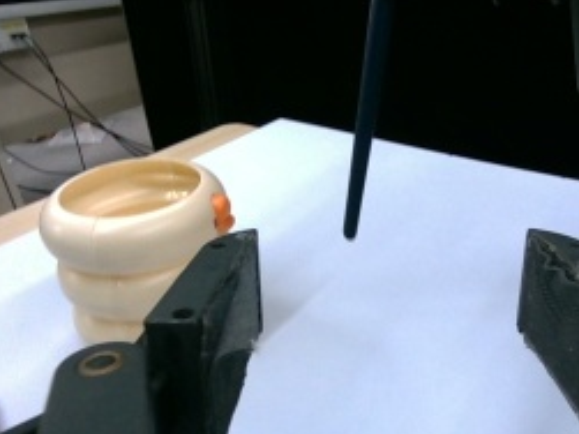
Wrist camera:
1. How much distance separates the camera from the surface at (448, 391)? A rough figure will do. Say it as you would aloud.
twenty-eight centimetres
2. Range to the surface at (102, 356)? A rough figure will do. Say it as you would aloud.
seven centimetres
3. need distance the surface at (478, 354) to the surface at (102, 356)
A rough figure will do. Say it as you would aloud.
twenty-eight centimetres
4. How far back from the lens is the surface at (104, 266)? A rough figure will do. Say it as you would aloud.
twenty-seven centimetres
